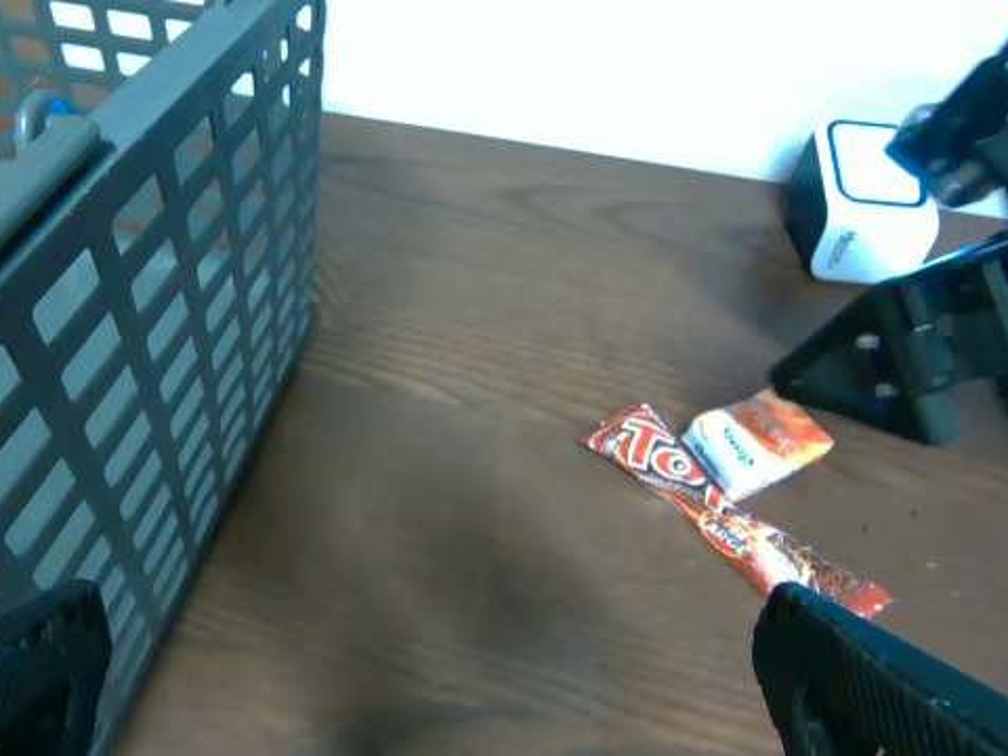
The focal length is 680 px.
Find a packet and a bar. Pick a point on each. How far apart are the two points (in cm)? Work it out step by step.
Packet: at (761, 446), depth ~ 40.4 cm
Bar: at (738, 521), depth ~ 38.5 cm
Offset across the image ~ 4.7 cm
Depth offset = 40.4 - 38.5 = 1.9 cm
Distance = sqrt(offset across the image**2 + depth offset**2) = sqrt(4.7**2 + 1.9**2) = 5.1 cm
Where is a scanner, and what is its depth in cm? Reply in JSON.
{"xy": [862, 179], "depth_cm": 52.8}
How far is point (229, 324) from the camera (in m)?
0.290
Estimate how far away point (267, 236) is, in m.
0.303
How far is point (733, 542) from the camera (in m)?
0.383
